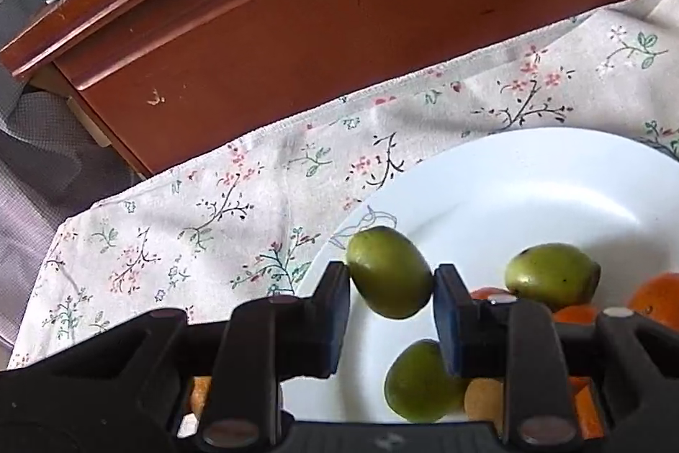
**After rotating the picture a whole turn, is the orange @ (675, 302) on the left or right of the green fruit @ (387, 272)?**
Right.

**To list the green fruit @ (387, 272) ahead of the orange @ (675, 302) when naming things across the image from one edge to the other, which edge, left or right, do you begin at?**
Left.

